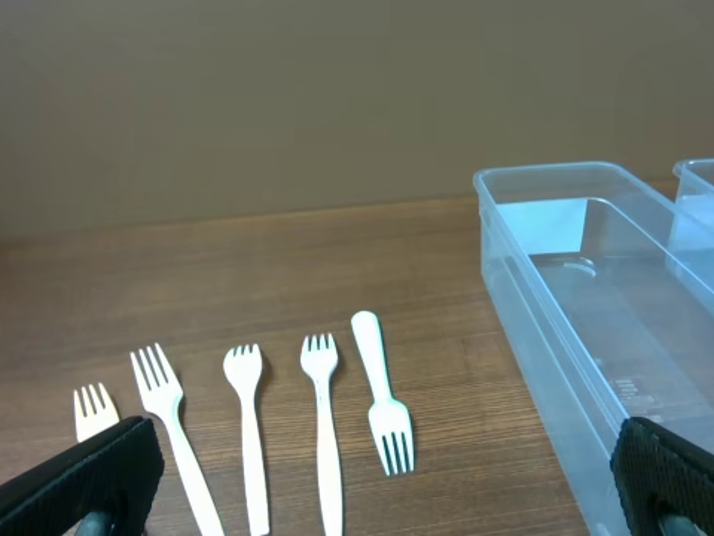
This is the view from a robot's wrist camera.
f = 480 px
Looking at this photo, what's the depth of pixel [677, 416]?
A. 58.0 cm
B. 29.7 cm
B
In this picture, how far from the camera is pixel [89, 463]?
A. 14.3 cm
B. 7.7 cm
B
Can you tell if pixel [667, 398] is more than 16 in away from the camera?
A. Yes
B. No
B
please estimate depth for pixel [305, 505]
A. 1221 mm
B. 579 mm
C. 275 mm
C
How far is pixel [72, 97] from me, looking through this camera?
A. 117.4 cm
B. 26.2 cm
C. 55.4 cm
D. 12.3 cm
C
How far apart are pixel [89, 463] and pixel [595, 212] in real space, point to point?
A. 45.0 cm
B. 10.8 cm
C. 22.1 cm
A
